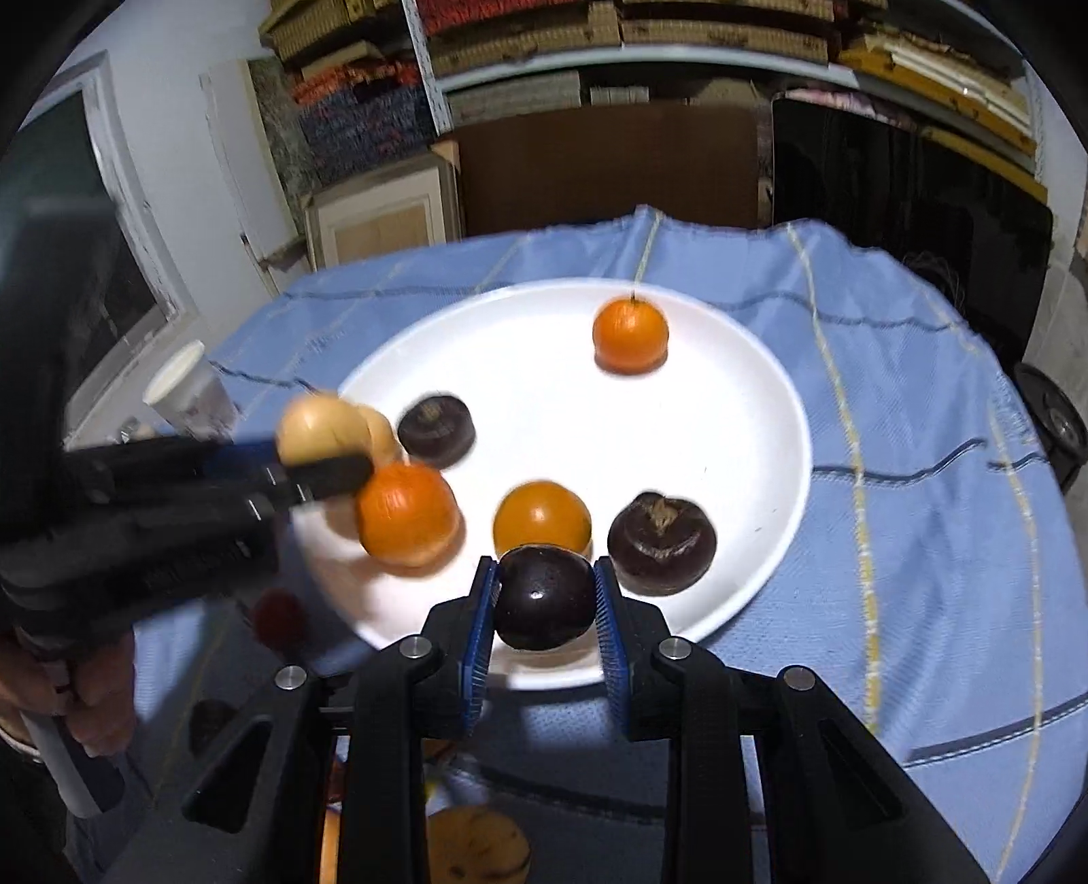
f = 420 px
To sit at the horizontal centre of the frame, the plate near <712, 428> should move left.
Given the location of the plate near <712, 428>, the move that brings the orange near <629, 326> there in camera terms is 4.0 cm right, 5.8 cm down and 1.6 cm back.
